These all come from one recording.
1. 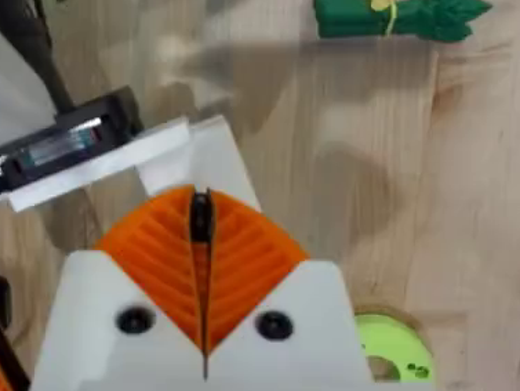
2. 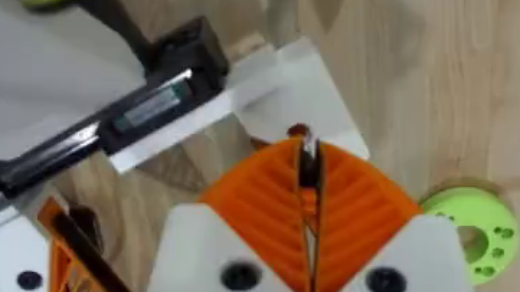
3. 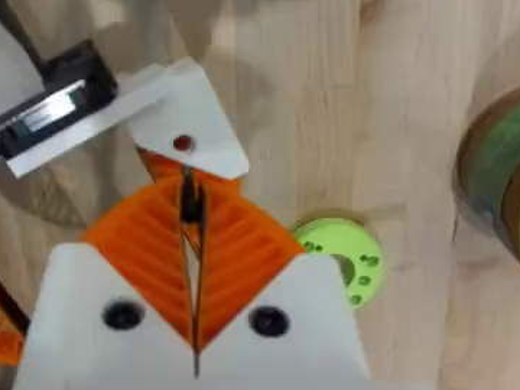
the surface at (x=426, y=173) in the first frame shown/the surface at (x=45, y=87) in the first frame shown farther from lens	surface at (x=426, y=173) in the first frame shown
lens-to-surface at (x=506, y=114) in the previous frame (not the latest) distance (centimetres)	38.2
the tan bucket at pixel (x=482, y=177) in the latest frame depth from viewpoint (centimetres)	41.4
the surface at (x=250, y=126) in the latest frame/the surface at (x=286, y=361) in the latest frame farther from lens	surface at (x=250, y=126) in the latest frame
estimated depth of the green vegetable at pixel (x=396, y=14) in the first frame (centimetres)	32.6
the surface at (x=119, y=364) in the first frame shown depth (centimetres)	10.8
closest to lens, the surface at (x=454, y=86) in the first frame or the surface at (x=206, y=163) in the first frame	surface at (x=206, y=163) in the first frame
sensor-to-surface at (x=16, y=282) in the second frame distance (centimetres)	23.3
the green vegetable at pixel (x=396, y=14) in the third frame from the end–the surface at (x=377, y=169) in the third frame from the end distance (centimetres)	10.5
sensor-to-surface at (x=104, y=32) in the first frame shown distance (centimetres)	34.9
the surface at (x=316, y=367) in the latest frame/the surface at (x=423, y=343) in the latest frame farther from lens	surface at (x=423, y=343) in the latest frame
